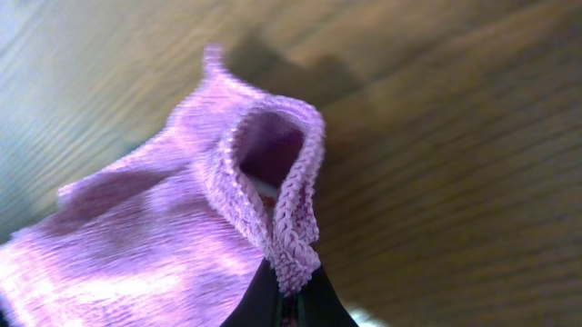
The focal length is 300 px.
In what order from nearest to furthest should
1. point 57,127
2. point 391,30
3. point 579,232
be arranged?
point 579,232
point 391,30
point 57,127

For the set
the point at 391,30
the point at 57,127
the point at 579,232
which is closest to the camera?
the point at 579,232

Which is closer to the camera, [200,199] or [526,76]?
[526,76]

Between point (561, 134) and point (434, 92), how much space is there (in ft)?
0.104

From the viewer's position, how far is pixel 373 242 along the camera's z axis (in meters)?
0.095

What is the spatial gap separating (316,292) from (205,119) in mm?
86

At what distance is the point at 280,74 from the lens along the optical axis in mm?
114

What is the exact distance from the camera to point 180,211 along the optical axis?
128mm

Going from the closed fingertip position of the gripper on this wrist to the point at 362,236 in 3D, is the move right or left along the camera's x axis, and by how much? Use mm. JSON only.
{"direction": "right", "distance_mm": 25}

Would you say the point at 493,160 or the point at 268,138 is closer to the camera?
the point at 493,160

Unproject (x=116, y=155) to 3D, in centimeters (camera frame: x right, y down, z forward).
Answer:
(-9.8, -0.4, 16.8)

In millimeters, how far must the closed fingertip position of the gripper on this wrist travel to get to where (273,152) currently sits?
40

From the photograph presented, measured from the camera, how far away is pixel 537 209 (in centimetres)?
7.5

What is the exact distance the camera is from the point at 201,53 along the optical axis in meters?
0.136

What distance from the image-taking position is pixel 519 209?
7.7 centimetres

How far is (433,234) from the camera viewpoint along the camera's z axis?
87 mm

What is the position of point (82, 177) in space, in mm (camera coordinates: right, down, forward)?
(-132, 10, 188)

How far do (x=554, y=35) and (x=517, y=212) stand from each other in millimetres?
46

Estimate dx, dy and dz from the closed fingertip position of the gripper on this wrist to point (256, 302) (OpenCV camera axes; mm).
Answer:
(-6, -6, -35)

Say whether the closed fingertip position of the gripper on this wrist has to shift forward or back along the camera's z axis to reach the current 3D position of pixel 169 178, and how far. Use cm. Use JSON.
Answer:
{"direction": "forward", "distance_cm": 3.9}

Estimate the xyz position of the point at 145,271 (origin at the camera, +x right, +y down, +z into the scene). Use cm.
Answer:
(-6.7, 5.1, 13.6)

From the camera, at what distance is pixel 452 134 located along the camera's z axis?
85mm

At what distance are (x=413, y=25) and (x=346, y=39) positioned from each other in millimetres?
21

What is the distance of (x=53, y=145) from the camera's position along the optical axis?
0.209 m

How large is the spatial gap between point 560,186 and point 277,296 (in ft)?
0.244

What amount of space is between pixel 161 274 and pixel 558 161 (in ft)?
0.484
